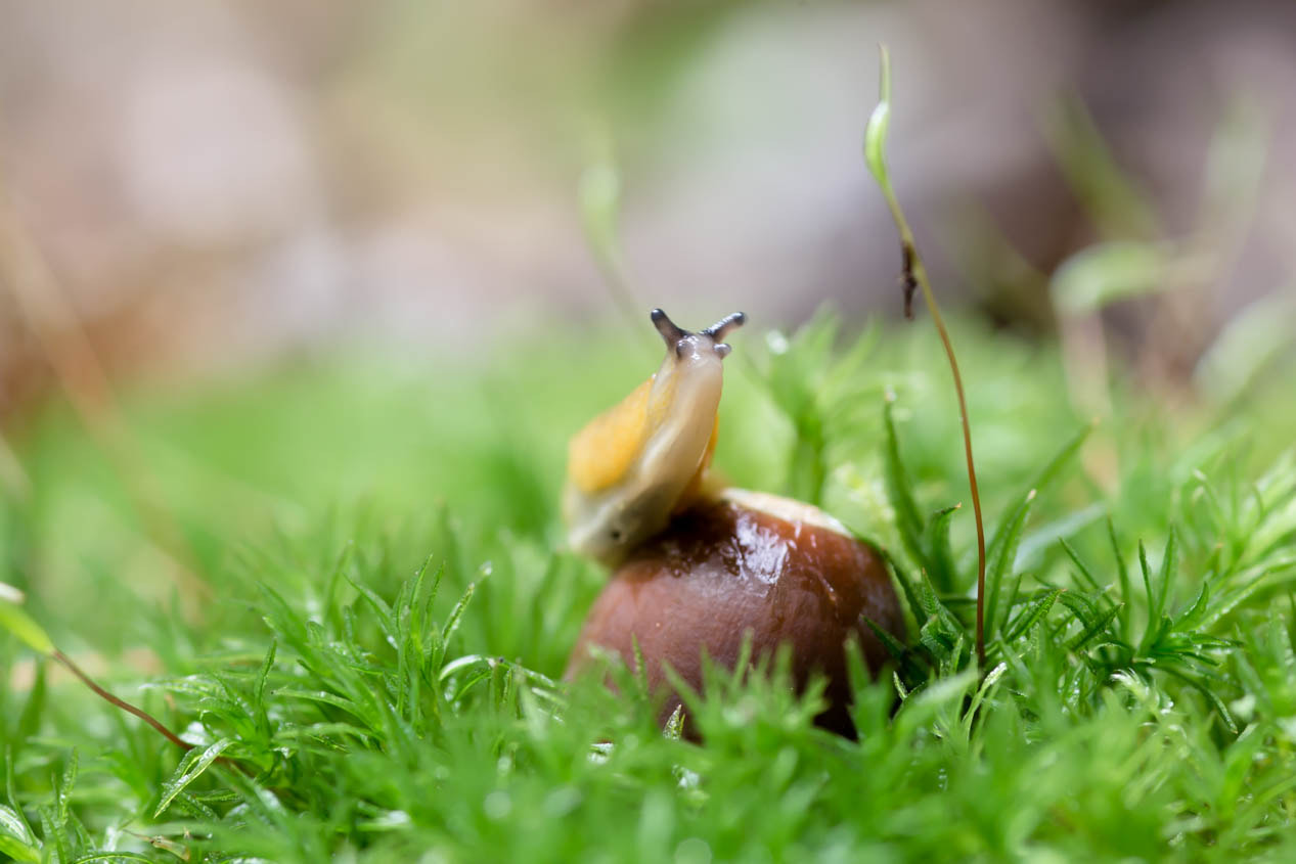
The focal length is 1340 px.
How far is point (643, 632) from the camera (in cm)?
8.4
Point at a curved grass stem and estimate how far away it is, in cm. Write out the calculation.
Pixel: (911, 284)
Edges: (880, 45), (984, 663)
Size in pixels = √((984 − 880)² + (663 − 45)²) = 627 px
Actual size ≈ 3.6 cm
Depth = focal length × actual size ÷ size in pixels = 1340 × 3.6 ÷ 627 = 7.7 cm
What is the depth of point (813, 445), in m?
0.101
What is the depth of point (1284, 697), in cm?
7.6
